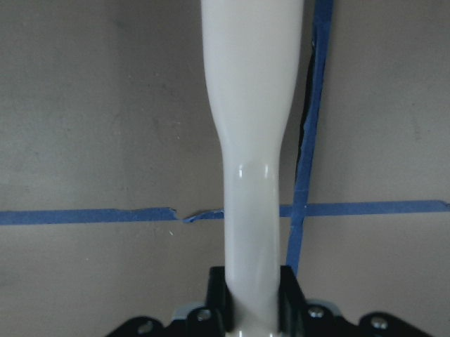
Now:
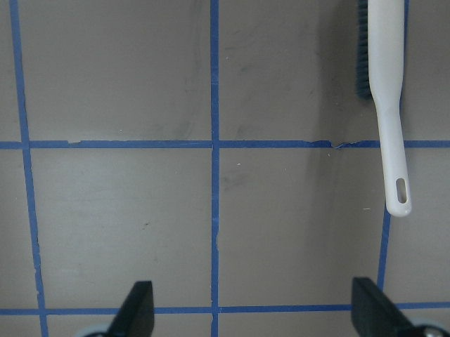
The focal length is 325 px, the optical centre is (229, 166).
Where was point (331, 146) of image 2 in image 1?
[175, 218]
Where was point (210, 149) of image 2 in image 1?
out of view
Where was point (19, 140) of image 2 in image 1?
out of view
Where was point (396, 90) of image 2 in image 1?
[282, 144]
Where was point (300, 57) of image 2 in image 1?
[77, 31]
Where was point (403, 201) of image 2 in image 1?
out of view
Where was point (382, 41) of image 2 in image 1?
[242, 10]
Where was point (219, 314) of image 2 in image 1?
out of view
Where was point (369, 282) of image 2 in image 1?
on the gripper
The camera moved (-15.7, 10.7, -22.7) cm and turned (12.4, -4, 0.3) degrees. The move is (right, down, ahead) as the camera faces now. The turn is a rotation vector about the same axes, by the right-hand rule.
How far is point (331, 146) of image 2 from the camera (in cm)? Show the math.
Match in image 1: (175, 218)
Lens distortion: small
Without the rotation = (175, 218) rotated by (-12.4, 4, -0.3) degrees = (196, 293)
Parallax in y = 293 - 146 = 147 px
Pixels from centre = 293 - 166 = 127 px
Depth = (focal length * move down - pixels from centre * move ahead) / parallax = (325 * 10.7 - 127 * (-22.7)) / 147 = (3477.5 - (-2882.9)) / 147 = 6360.4 / 147 = 43.3 cm
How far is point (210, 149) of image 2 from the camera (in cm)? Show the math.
Match in image 1: out of view, so can't triangulate
Estimated depth ~ 42.8 cm
